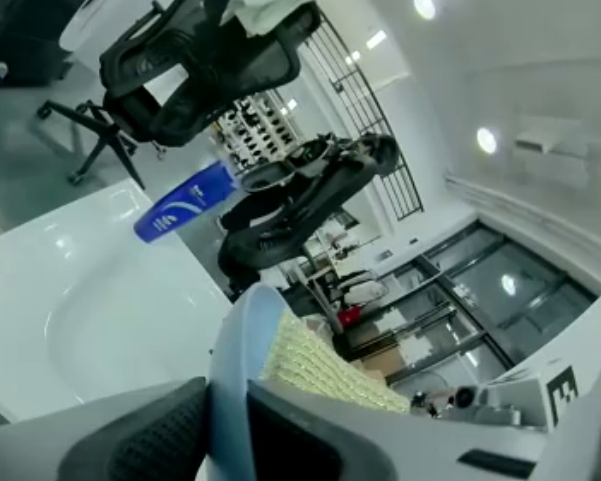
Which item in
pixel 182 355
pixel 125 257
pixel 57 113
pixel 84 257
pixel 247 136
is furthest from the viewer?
pixel 247 136

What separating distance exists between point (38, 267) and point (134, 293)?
0.518 ft

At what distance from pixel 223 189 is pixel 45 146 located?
102.6 cm

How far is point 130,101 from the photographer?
74.8cm

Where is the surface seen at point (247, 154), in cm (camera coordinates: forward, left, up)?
(505.6, 100.5, 174.8)

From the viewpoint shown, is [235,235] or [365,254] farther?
[365,254]

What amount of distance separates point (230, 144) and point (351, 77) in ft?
10.193

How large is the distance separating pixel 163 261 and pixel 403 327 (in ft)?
17.008

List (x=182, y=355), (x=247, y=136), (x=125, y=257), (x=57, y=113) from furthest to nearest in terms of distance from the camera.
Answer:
(x=247, y=136)
(x=57, y=113)
(x=182, y=355)
(x=125, y=257)

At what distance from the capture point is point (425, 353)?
427.7 centimetres

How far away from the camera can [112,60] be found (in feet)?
2.204

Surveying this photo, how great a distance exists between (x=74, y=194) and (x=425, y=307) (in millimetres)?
5633

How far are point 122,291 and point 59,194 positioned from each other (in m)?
0.829

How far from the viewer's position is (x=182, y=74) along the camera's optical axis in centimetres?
78.0

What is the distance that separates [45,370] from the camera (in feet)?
0.425

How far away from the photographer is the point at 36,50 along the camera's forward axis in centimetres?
55.9

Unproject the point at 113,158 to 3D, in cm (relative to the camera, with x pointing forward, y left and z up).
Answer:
(115.0, 99.9, 48.8)

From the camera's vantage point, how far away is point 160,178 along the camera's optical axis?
1605 mm

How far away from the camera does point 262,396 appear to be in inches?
3.49

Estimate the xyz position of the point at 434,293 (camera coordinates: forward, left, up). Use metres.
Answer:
(5.226, -2.722, -1.014)

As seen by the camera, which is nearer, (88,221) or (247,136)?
(88,221)

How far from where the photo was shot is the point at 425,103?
18.596 feet

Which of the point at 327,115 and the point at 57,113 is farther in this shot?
the point at 327,115
